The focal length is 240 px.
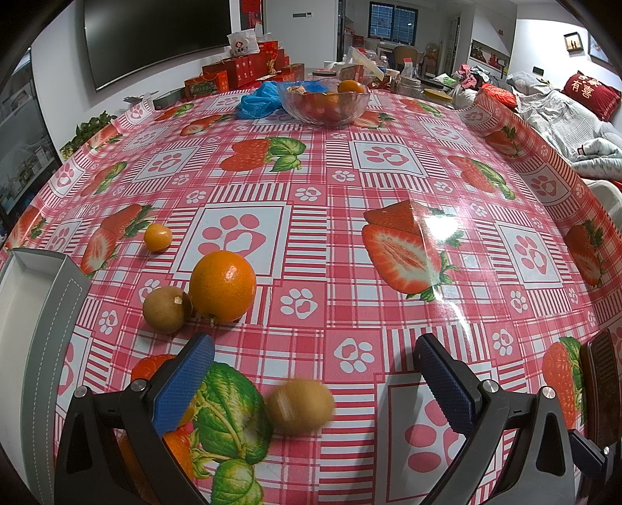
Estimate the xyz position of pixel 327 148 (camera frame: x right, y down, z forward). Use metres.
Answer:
(0.015, -0.127, 0.237)

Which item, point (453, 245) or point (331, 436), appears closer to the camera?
point (331, 436)

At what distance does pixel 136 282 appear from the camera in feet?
0.45

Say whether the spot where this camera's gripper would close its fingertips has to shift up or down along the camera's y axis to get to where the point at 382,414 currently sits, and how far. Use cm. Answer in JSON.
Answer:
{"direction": "down", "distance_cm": 3.5}

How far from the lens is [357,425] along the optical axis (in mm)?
92

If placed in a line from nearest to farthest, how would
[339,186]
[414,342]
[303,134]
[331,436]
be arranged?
[331,436], [414,342], [339,186], [303,134]

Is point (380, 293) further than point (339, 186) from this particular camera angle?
No

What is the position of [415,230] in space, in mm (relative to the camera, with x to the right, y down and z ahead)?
(75, -26, 164)

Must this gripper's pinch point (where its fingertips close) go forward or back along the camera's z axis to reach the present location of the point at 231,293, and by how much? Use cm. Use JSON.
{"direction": "back", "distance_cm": 2.5}

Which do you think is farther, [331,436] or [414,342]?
[414,342]

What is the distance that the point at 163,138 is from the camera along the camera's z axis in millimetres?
292

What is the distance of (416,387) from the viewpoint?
0.10 meters

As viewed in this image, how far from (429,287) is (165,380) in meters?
0.14

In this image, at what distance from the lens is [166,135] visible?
0.30m

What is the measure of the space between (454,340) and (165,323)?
0.16 m

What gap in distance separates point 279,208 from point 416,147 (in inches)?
7.87

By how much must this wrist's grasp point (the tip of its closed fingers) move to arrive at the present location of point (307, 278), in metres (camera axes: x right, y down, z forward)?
(-0.003, -0.027, 0.009)

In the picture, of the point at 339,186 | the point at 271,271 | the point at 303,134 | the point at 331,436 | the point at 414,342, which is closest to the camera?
the point at 331,436

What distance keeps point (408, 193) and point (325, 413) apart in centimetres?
18.1

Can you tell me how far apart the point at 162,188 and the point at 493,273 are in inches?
12.06

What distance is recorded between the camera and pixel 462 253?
5.99 inches

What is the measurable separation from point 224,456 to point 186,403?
0.03 metres

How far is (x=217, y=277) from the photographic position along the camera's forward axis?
0.10m

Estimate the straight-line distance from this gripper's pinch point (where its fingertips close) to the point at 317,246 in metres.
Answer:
0.05

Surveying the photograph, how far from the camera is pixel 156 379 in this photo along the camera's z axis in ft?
0.21

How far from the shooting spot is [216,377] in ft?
0.33

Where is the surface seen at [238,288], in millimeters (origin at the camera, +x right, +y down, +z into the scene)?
(-35, 10, 108)
